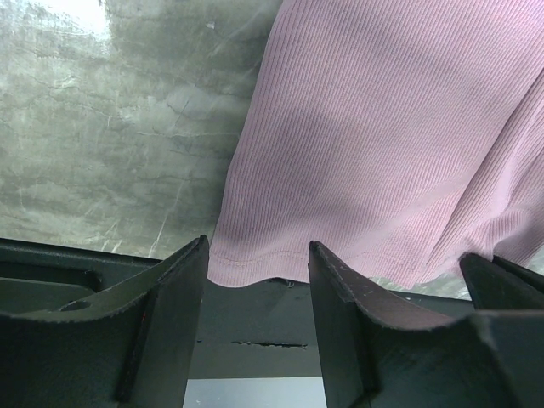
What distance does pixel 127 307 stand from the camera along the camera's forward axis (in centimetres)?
7.3

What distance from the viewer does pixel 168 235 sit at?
16.8cm

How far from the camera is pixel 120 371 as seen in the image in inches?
2.63

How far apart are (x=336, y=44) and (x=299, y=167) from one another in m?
0.053

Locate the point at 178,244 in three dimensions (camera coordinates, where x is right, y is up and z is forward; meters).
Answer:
(-0.048, -0.020, 0.173)

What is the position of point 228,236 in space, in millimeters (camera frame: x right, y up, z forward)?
(-21, -15, 166)

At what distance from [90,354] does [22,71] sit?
0.333ft

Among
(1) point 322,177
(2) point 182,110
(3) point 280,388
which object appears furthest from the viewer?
(3) point 280,388

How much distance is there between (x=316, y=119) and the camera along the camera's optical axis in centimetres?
13.9

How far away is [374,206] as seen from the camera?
0.172 meters

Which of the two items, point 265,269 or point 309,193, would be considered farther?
point 265,269

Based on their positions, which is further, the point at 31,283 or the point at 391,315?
the point at 31,283

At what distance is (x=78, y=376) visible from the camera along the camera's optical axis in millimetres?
57

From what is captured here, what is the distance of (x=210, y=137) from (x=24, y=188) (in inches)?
3.12

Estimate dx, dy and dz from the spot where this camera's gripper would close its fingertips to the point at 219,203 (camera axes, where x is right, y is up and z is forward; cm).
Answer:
(-1.9, 1.9, 1.2)

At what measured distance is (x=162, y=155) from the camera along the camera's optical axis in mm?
138

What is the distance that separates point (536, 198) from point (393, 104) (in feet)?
0.377

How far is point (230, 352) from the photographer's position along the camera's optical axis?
0.243 m

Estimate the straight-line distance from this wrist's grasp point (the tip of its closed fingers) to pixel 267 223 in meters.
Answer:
0.018

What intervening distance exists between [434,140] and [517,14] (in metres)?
0.055

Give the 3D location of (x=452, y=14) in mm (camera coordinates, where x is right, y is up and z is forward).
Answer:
(67, 71, 122)

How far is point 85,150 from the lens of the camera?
0.130 m

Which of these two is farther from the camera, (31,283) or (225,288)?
(225,288)

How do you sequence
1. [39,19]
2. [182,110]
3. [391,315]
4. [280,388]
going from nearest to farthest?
[391,315] → [39,19] → [182,110] → [280,388]

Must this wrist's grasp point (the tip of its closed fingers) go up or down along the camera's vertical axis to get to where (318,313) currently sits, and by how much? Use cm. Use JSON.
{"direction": "down", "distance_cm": 2.1}

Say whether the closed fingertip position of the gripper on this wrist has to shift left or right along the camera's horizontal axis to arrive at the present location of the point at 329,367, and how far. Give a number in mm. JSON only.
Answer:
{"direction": "right", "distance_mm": 23}

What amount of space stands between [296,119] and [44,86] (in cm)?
9.1
